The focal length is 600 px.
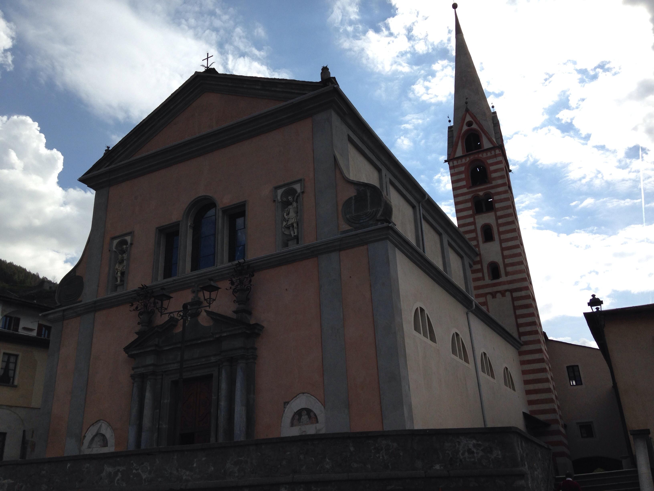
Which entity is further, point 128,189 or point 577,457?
point 577,457

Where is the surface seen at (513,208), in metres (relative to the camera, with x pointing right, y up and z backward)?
(9.93, 1.95, -31.67)

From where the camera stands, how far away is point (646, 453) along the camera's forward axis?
43.1ft

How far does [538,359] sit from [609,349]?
27.1 feet

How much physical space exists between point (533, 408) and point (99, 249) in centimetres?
1962

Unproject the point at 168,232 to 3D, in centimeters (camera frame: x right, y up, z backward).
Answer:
(-489, 40, -1836)

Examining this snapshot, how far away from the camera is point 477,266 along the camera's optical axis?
1172 inches

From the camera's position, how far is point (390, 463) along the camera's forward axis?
30.8ft

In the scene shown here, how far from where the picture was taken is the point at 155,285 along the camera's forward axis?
677 inches

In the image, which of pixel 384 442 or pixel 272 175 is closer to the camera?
pixel 384 442

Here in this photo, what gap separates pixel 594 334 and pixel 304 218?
13448 mm

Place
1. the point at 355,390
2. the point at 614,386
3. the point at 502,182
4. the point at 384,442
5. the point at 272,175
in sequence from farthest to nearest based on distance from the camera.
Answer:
the point at 502,182, the point at 614,386, the point at 272,175, the point at 355,390, the point at 384,442

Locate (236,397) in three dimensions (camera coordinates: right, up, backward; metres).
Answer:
(-2.18, -3.63, -14.30)

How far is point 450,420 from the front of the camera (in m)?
15.6

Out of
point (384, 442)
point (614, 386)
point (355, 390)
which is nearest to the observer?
point (384, 442)

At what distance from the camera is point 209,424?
587 inches

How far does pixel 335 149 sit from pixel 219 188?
12.7 feet

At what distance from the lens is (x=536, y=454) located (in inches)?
431

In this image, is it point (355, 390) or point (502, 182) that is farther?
point (502, 182)

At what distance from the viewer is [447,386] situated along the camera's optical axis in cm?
1608

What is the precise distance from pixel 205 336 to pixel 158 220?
4.70 metres

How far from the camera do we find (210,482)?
9992 mm

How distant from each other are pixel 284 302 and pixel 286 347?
3.84 feet
